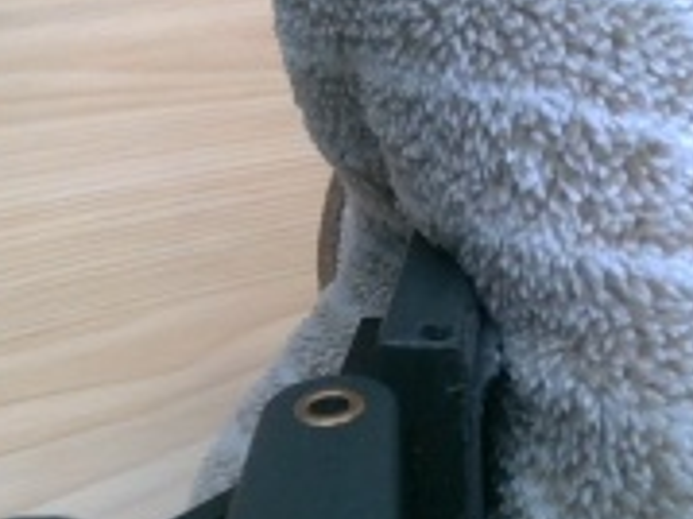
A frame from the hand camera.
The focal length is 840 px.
Could you estimate how far the point at (257,261) is from the camera? -> I'd estimate 0.230 metres.
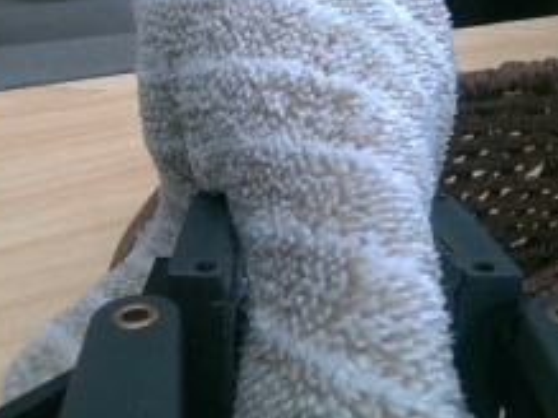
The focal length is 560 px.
Could you estimate how far the point at (319,108) is from the camera? -> I'd estimate 0.085 metres.
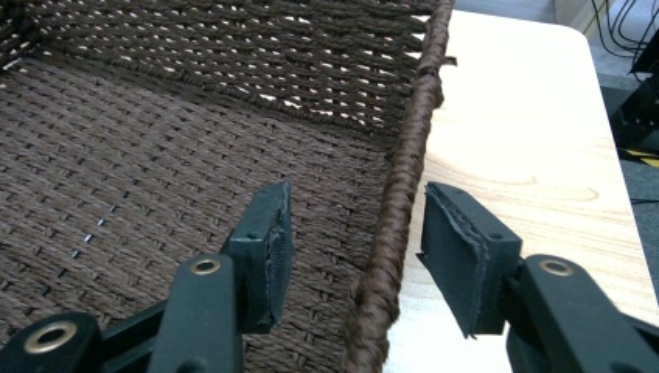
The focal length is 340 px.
Could you estimate how far the worktop located at (513,117) is from the camera? -> I'd estimate 0.291 metres.
